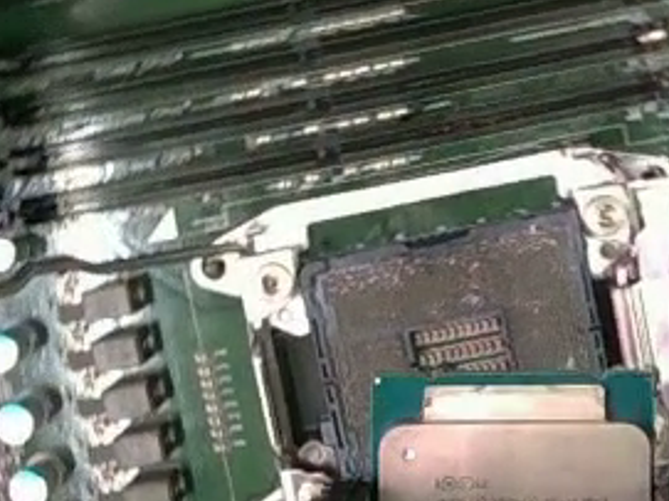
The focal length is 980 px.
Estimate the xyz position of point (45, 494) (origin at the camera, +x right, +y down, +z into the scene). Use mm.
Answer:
(-58, 49, 213)

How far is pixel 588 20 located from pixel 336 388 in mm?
92

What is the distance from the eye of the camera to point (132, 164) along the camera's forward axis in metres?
0.210

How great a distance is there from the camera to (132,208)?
0.212m

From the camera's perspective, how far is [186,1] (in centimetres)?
20.4

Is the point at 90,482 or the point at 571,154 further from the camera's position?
the point at 90,482

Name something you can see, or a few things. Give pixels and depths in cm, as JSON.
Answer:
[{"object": "open socket", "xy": [440, 329], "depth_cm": 20.6}]

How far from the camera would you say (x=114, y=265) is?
0.213 meters

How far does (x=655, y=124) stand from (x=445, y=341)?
0.063 m

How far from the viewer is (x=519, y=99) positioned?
0.649 feet

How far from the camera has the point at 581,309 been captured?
0.201 meters

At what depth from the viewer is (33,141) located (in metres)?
0.209

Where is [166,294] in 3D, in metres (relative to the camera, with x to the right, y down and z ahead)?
(-0.034, 0.009, 0.214)

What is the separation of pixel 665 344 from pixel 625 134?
0.044 meters

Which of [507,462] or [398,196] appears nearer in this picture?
[507,462]

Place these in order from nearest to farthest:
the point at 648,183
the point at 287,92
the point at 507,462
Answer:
the point at 507,462 < the point at 648,183 < the point at 287,92

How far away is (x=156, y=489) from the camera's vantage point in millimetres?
212
